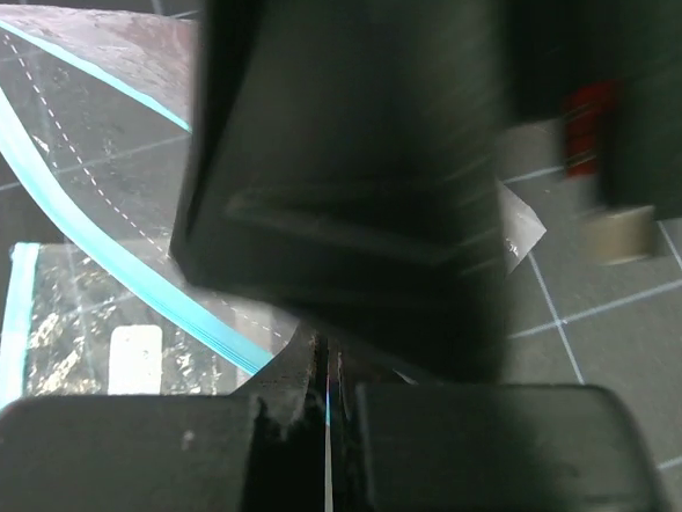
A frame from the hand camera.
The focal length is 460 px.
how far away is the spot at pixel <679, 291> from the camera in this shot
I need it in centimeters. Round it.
About 32 cm.
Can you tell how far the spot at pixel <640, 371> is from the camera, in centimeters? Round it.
About 31 cm.
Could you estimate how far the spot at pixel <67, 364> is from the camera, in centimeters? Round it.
About 30 cm.
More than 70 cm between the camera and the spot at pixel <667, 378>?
Nope.
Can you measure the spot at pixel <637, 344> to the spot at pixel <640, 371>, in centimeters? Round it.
About 2 cm.
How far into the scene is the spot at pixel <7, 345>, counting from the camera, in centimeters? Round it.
About 30 cm.
